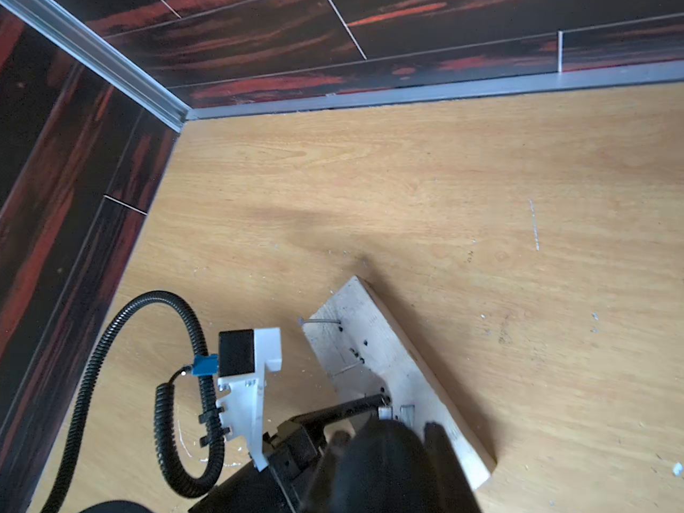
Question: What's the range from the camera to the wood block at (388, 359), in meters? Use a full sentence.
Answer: The estimated depth of the wood block at (388, 359) from the camera is 0.327 m.

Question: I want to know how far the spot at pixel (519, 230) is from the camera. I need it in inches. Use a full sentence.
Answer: The estimated depth of the spot at pixel (519, 230) from the camera is 13.3 in.

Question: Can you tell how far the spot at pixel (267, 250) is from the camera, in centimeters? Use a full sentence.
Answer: The spot at pixel (267, 250) lies at roughly 49.8 cm from the camera.

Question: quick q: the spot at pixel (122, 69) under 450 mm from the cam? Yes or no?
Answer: no

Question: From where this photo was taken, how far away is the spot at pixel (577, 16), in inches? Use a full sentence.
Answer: The z-distance from the camera to the spot at pixel (577, 16) is 12.2 in.

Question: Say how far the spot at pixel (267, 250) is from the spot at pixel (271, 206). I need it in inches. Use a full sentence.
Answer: The 3D distance between the spot at pixel (267, 250) and the spot at pixel (271, 206) comes to 2.5 in.

